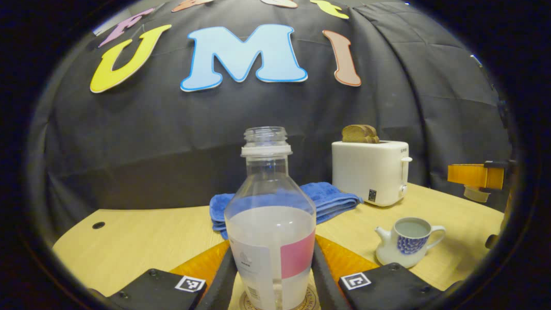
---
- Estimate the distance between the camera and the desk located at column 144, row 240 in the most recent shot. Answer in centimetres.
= 22.7
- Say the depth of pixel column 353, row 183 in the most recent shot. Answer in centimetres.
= 38.3
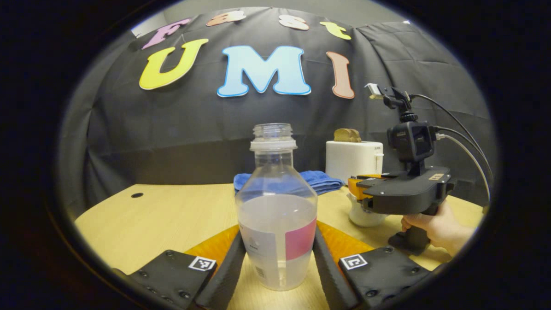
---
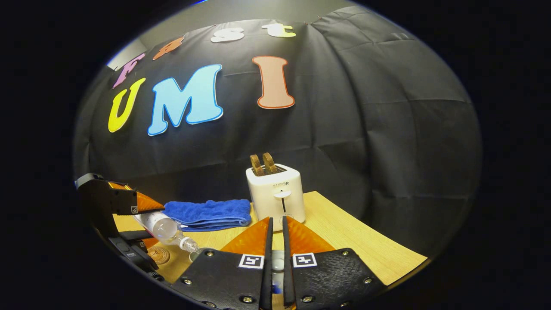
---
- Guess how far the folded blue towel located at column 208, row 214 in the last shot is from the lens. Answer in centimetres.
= 35.9
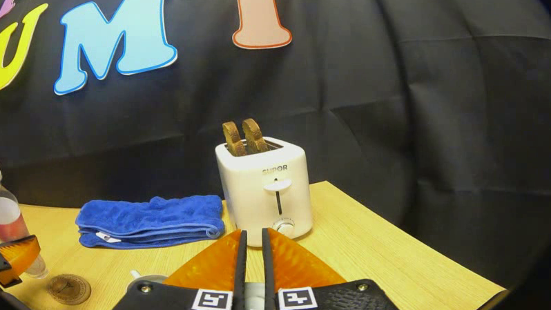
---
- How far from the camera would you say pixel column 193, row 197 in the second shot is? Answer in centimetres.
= 41.5
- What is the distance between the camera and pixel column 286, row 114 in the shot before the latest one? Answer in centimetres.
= 52.8
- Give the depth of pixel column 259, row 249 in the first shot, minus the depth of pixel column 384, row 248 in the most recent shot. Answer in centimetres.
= -18.2
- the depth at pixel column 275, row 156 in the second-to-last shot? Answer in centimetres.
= 53.3
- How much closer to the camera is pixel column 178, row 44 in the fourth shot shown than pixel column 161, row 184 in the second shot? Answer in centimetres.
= 9.9
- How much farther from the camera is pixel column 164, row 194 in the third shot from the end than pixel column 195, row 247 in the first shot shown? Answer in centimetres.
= 18.8
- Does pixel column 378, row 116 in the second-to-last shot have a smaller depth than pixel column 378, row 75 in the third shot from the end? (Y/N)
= Y.
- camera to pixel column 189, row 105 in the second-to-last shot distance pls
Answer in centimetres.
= 41.3
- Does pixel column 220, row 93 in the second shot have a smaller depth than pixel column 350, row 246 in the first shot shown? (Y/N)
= N.
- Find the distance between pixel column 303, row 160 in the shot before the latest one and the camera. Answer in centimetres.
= 55.8
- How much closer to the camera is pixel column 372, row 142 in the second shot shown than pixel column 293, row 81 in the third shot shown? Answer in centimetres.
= 9.6
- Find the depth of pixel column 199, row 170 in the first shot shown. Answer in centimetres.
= 39.1
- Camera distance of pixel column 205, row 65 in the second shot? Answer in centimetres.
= 46.3
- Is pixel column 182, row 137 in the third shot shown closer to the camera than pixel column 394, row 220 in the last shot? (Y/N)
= Y.
